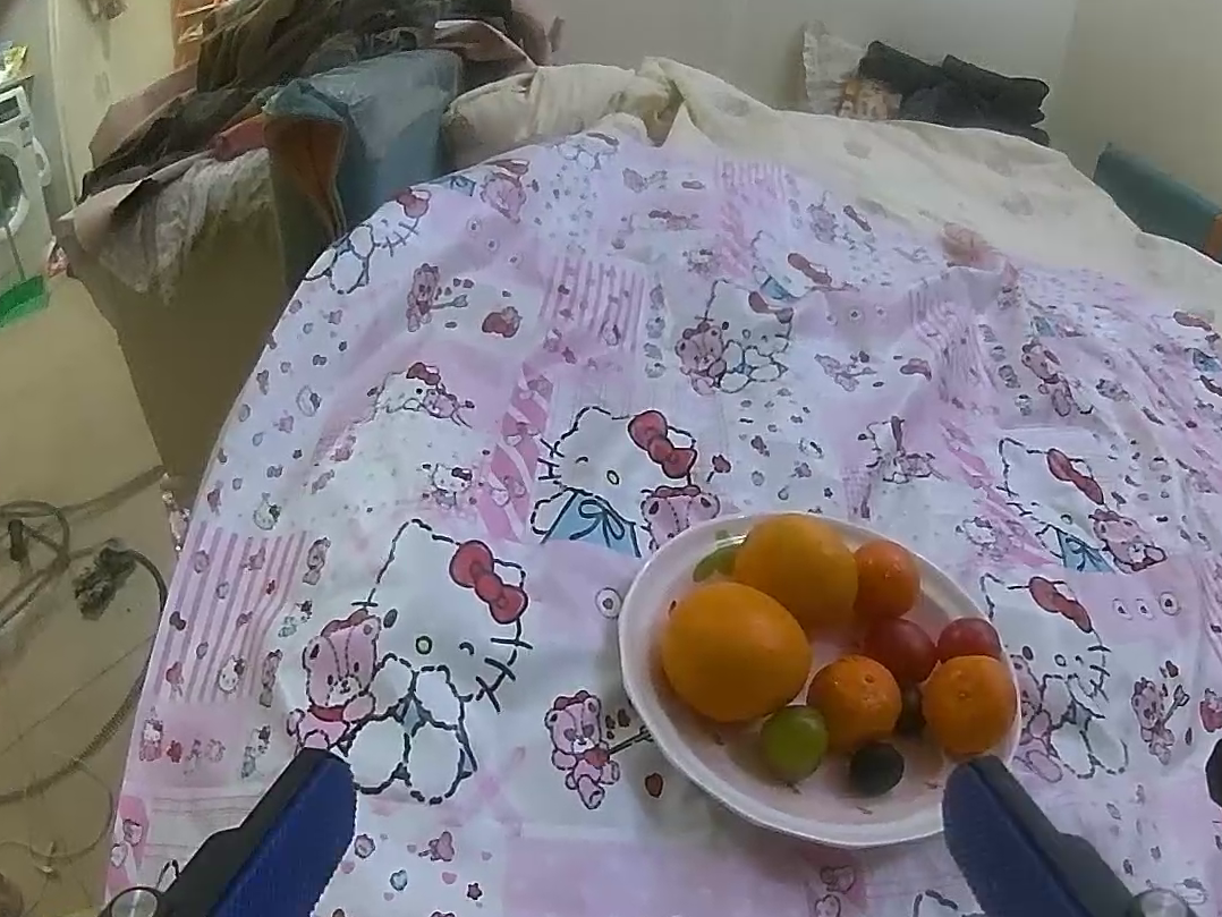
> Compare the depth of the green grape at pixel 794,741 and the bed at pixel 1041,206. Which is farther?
The bed.
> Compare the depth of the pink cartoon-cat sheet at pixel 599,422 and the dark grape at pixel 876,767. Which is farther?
The pink cartoon-cat sheet.
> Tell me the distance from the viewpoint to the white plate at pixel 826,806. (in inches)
Approximately 10.8 in.
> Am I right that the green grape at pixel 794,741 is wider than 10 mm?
Yes.
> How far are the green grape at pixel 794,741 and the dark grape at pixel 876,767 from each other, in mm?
Approximately 40 mm.
